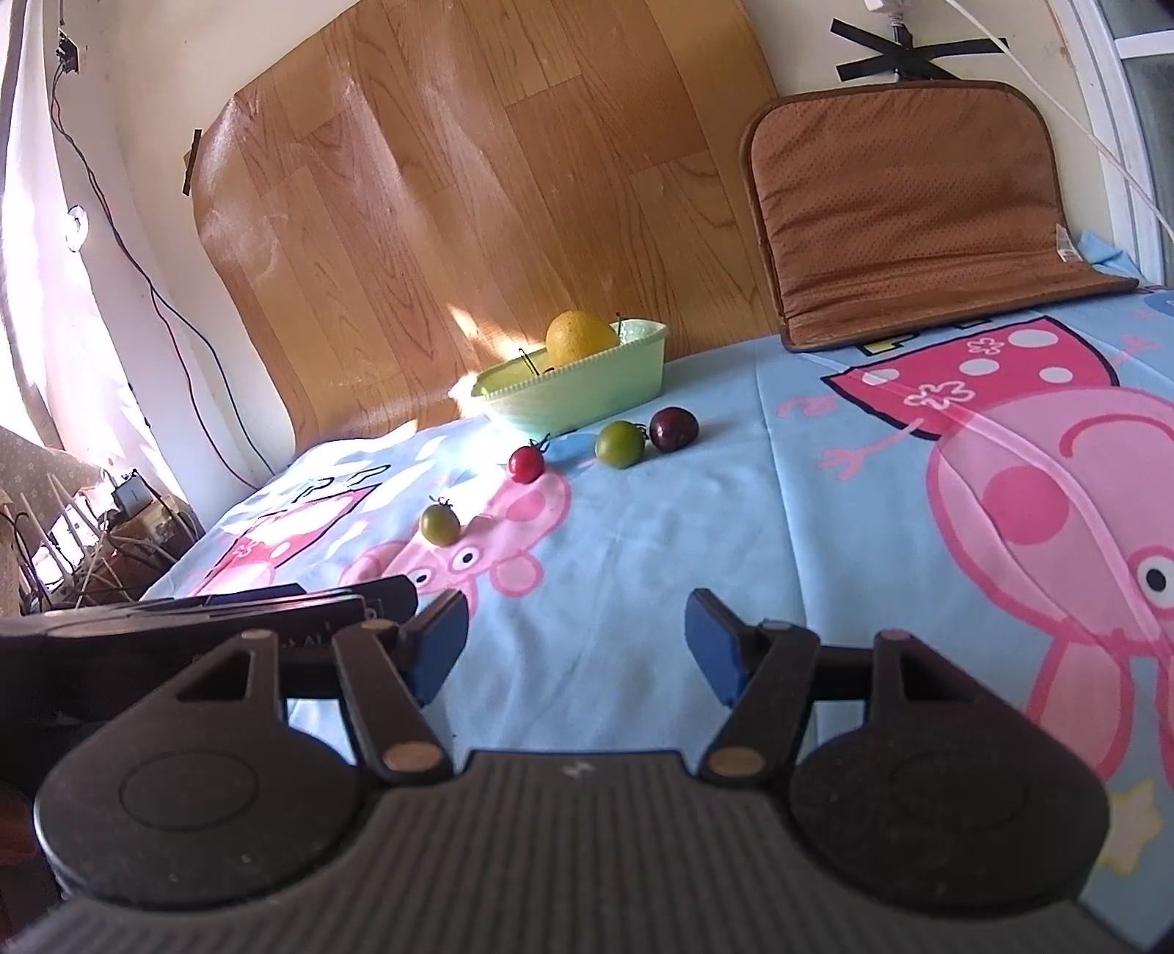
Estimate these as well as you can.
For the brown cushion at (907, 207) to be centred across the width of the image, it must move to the left.
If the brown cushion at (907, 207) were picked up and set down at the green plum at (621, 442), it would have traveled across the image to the left.
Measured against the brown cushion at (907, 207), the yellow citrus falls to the left in the image.
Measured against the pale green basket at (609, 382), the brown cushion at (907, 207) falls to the right in the image.
